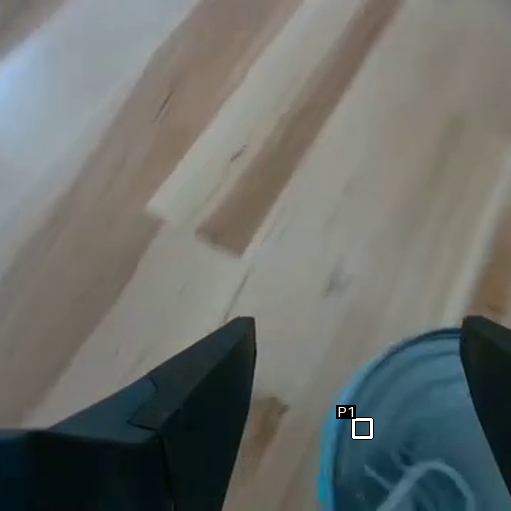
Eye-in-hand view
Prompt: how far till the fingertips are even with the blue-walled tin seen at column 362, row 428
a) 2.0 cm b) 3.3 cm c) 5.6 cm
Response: b

